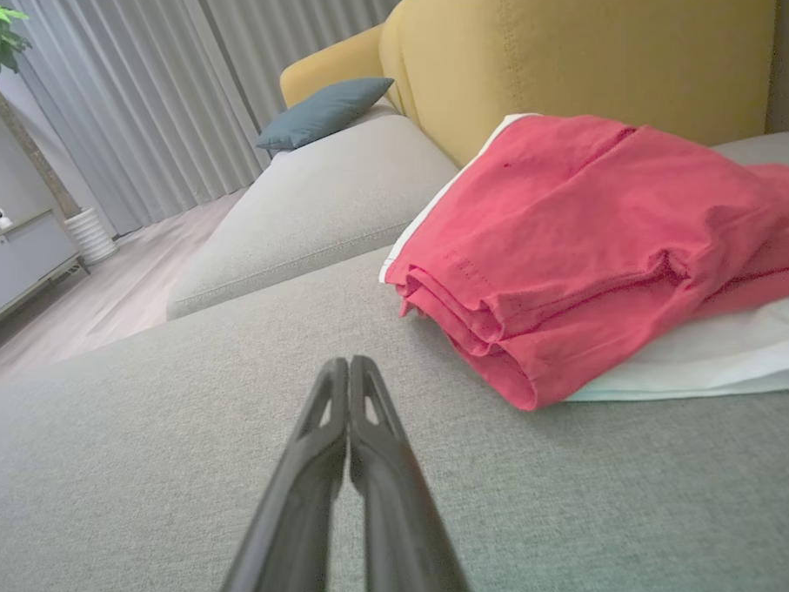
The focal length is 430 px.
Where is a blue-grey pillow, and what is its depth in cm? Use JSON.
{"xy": [321, 116], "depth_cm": 157.9}
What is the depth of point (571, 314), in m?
0.196
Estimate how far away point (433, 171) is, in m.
0.725
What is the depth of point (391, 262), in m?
0.294
